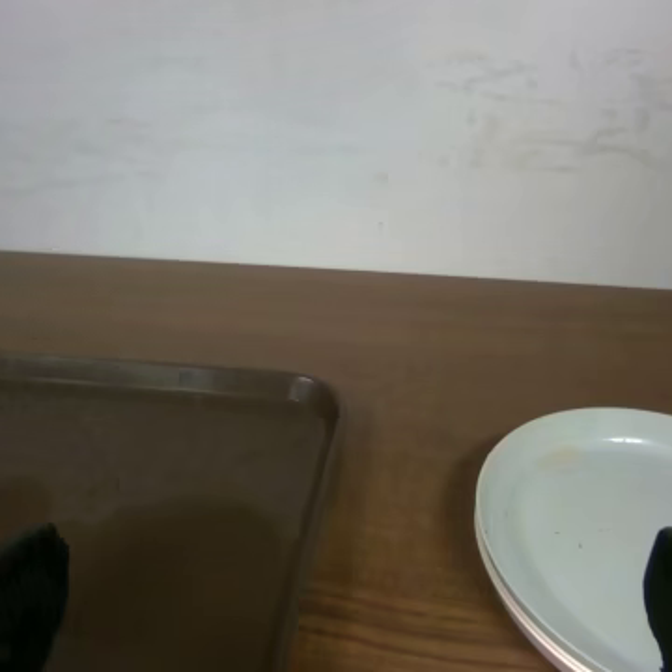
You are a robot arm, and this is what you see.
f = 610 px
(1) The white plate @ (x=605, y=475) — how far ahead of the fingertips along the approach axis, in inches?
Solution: Estimated 8.2in.
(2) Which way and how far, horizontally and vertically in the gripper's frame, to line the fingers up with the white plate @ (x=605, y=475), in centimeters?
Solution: It's 14.2cm right and 14.4cm down in the gripper's frame.
